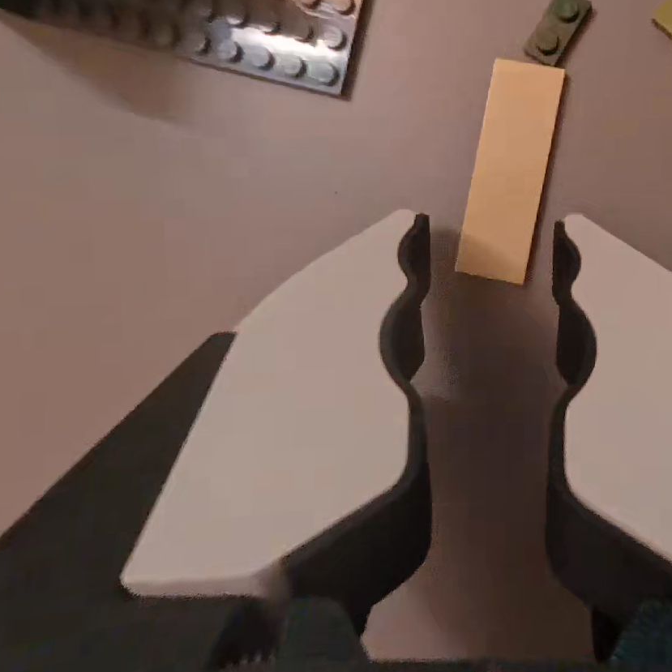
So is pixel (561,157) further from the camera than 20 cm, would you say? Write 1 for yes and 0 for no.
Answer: 0
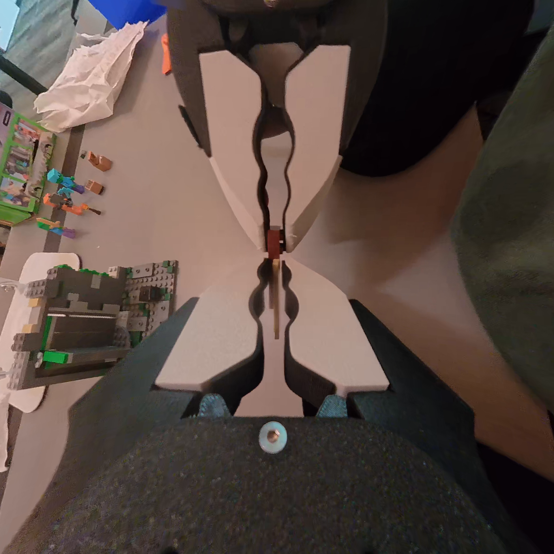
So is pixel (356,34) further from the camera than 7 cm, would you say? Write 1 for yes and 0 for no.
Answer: 1
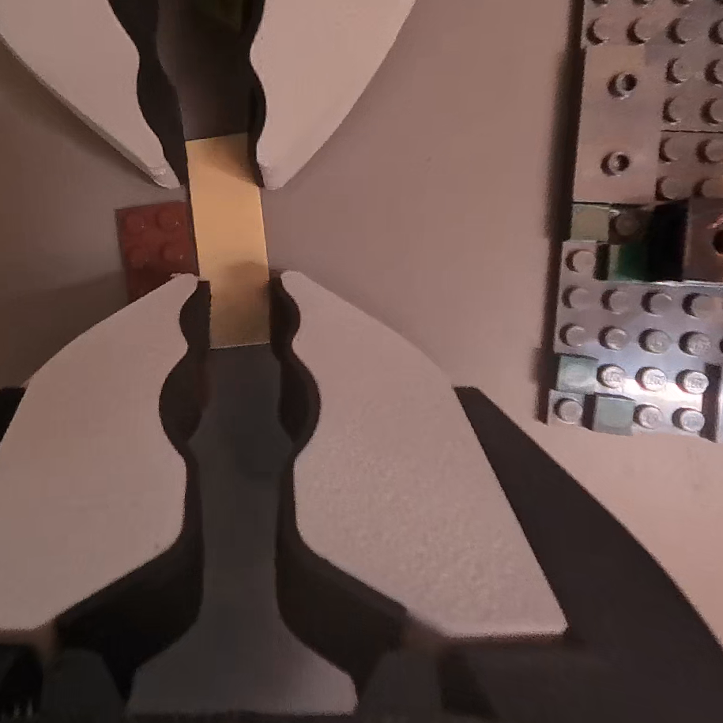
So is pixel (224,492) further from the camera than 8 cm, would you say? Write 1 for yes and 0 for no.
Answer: 1
